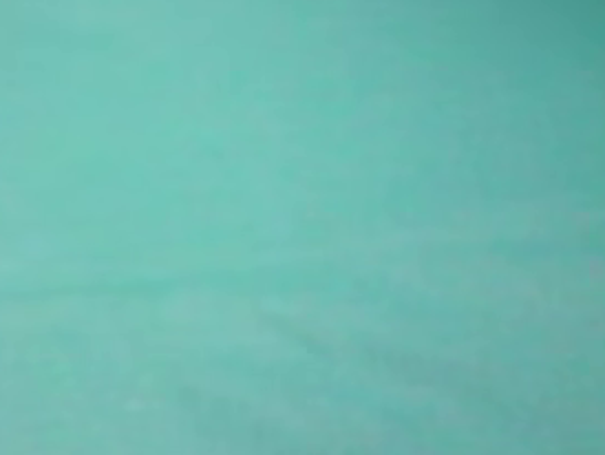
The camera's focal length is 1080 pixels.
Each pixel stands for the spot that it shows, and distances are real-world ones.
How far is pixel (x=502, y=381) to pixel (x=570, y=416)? Approx. 2.3cm
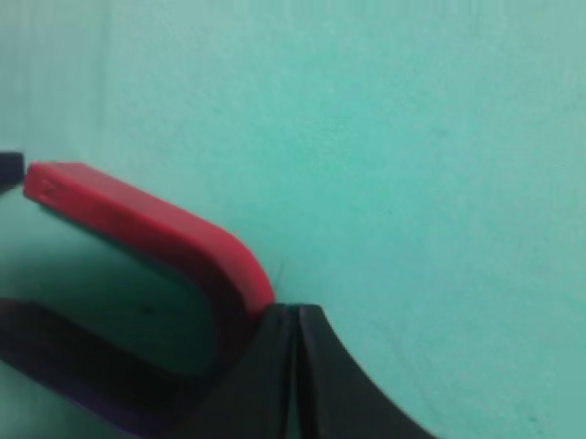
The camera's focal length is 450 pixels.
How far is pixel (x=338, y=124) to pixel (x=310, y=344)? Approx. 5.3cm
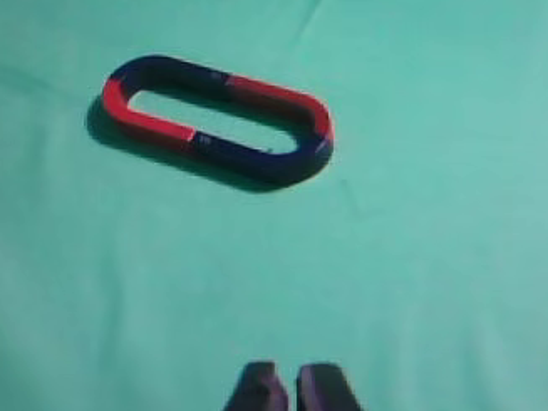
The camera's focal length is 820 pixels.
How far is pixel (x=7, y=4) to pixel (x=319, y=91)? Approx. 26.8cm
